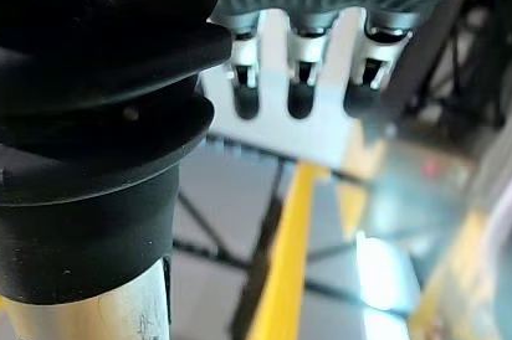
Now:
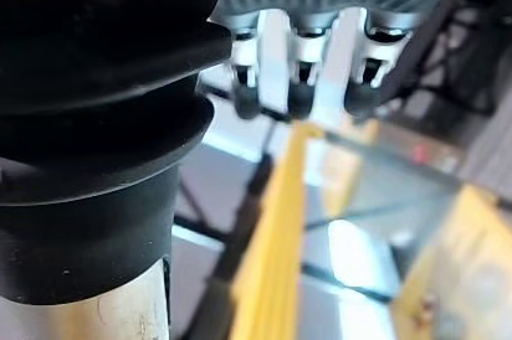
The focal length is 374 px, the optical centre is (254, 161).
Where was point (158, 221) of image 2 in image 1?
on the gripper
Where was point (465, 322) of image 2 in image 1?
out of view
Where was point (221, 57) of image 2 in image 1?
on the gripper
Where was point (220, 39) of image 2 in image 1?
on the gripper
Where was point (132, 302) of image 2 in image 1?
on the gripper
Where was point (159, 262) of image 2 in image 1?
on the gripper
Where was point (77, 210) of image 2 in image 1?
on the gripper
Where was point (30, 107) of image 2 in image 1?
on the gripper
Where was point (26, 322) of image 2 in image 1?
on the gripper
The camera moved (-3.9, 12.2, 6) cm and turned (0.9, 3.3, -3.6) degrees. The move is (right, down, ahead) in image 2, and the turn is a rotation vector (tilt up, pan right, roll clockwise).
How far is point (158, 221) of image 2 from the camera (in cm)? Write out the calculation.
Match in image 1: it moves with the camera, so can't triangulate
Estimated depth ≈ 6.8 cm
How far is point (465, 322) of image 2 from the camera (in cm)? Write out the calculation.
Match in image 1: out of view, so can't triangulate
Estimated depth ≈ 74.9 cm
